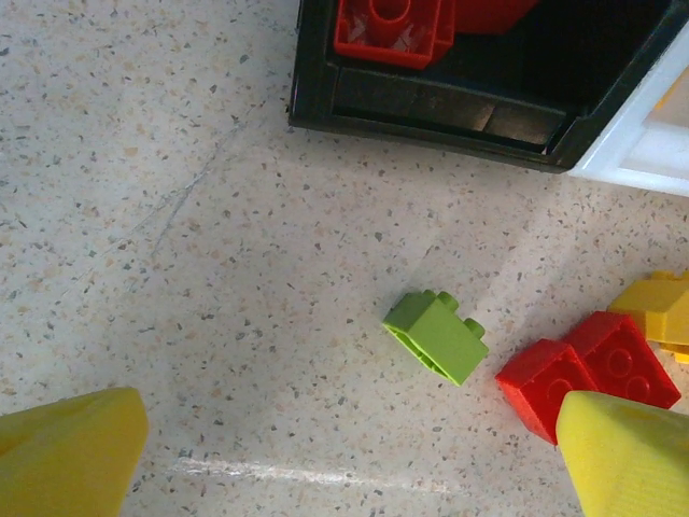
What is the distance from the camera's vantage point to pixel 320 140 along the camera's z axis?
0.609 feet

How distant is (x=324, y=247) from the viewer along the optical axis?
18.5 cm

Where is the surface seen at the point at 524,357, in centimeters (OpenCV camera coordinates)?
(8.3, 4.6, 19.2)

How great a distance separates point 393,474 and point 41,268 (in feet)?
0.56

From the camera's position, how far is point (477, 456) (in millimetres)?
196

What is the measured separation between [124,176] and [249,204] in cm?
5.1

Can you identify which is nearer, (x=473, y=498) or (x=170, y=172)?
(x=170, y=172)

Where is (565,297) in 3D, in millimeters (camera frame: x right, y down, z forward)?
(110, 20, 207)

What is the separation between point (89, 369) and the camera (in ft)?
0.54

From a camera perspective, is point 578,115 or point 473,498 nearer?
point 578,115

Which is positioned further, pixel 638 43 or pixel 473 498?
pixel 473 498

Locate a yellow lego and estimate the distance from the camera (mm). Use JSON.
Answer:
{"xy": [659, 307], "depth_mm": 186}

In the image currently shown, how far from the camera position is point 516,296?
0.662ft

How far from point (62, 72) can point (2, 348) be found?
0.363 ft

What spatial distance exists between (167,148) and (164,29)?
0.05 meters

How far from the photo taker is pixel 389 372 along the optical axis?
0.19m

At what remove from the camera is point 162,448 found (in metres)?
0.17

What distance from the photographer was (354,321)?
186 mm
